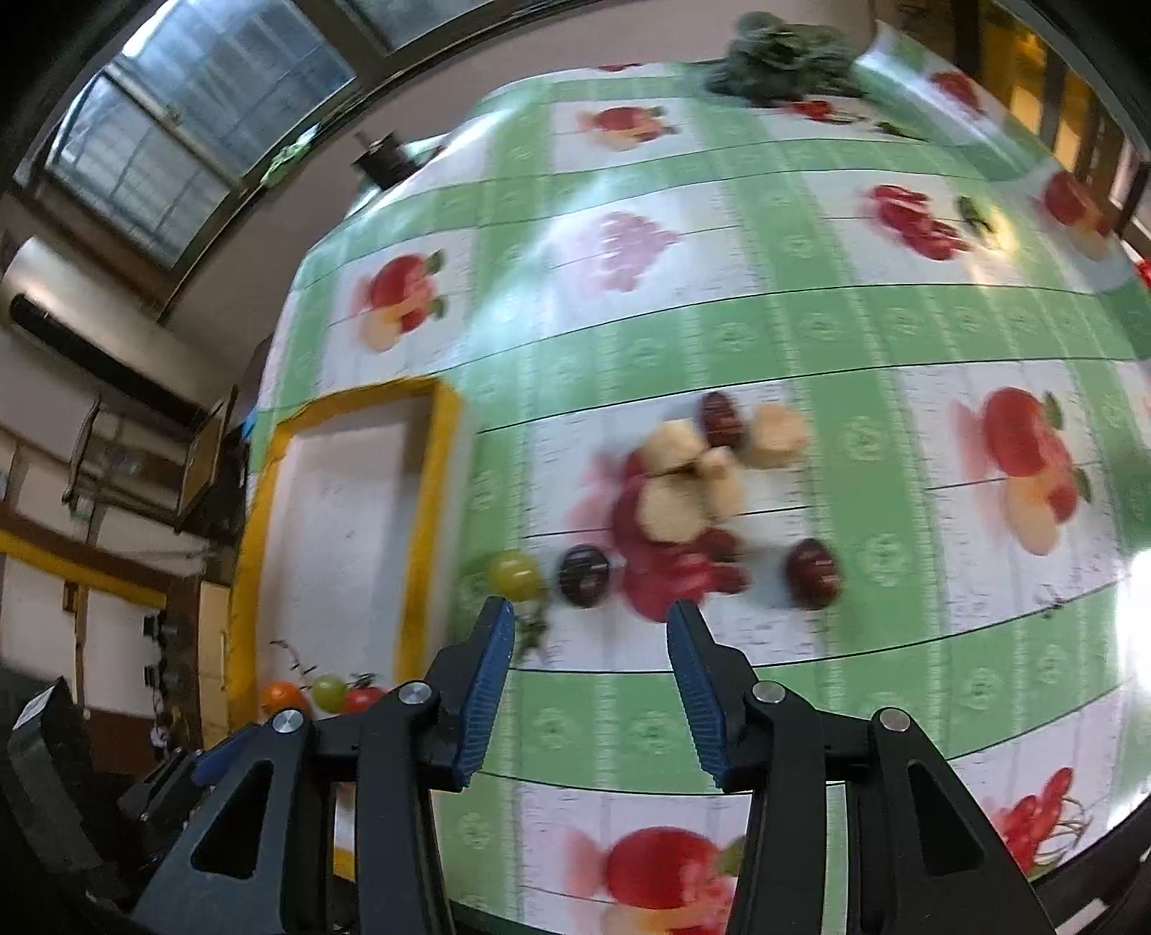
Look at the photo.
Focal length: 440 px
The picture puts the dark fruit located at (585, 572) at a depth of 0.189 m.
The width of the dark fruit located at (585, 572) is 0.022 m.
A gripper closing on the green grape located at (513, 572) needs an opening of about 0.026 m.
